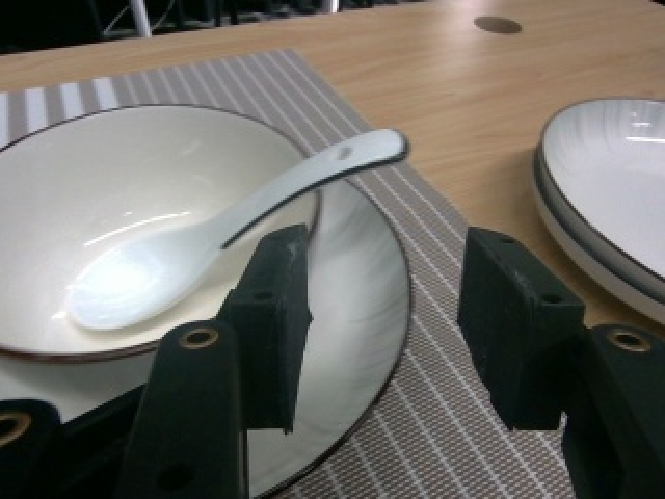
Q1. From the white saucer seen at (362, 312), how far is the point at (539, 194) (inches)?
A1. 4.4 in

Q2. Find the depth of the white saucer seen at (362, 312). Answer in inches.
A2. 7.4 in

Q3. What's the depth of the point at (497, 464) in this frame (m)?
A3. 0.160 m

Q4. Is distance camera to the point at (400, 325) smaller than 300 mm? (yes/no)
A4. yes

